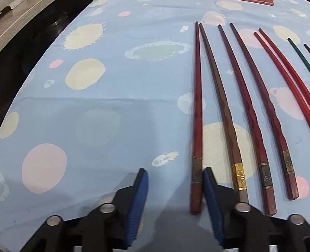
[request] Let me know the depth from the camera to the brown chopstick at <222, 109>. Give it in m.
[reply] 0.150 metres
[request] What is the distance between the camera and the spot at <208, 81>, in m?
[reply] 0.168 metres
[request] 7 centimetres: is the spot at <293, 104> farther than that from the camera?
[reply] yes
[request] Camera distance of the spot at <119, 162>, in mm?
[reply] 134 millimetres
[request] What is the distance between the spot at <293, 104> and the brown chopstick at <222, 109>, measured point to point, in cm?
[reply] 8.2 centimetres
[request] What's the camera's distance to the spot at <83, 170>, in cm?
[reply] 13.3 centimetres
